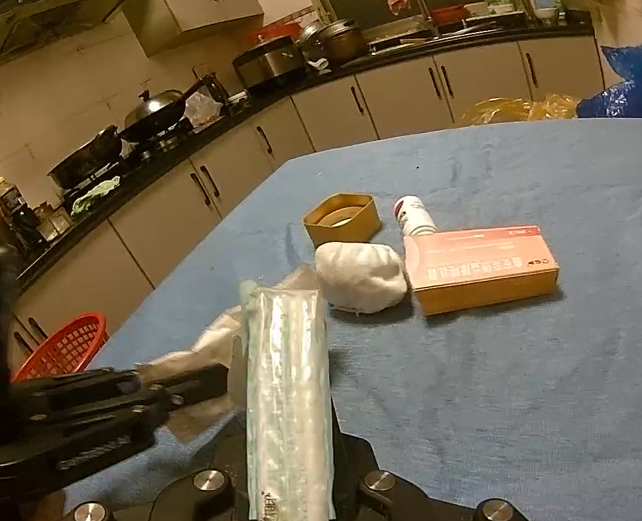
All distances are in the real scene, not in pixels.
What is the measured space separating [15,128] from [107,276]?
85.1 centimetres

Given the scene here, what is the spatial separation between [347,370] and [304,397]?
0.554 ft

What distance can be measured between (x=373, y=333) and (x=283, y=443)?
19.6cm

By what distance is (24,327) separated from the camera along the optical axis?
0.752 m

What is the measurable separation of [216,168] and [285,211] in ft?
3.151

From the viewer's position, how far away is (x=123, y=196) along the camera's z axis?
104.0 cm

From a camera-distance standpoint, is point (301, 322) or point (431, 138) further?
point (431, 138)

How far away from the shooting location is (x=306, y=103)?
1.775 metres

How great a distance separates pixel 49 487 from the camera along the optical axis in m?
0.098

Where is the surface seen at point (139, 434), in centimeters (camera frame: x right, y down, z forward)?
(-7.7, 7.4, 14.1)

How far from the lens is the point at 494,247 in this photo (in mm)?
249

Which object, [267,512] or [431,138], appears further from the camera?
[431,138]

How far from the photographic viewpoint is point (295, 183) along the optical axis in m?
0.595

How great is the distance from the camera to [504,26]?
4.320 feet

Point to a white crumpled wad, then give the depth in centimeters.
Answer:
(362, 276), 26.7 centimeters

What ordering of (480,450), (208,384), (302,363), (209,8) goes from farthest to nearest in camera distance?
(209,8), (208,384), (480,450), (302,363)

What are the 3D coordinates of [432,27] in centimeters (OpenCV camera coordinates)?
(59.0, -120.1, 166.1)

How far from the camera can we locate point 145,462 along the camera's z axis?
22.7 cm

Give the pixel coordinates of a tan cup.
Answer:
(342, 218)
